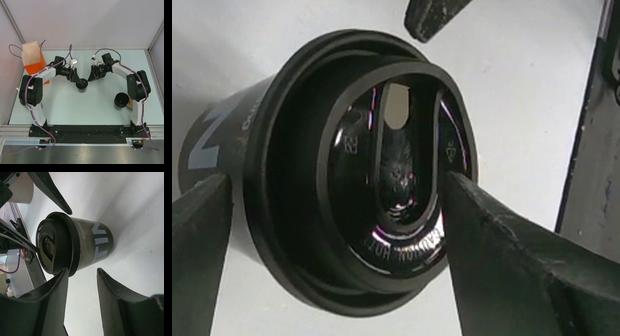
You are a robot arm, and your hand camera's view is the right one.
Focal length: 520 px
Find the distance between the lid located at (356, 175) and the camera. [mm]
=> Maybe 152mm.
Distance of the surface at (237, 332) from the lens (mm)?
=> Maybe 236mm.
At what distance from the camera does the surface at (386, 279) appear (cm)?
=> Roughly 15.7cm.
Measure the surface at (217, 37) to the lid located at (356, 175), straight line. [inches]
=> Straight line: 5.0in.
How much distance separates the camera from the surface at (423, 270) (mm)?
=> Close to 169mm.
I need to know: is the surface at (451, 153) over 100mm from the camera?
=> Yes.
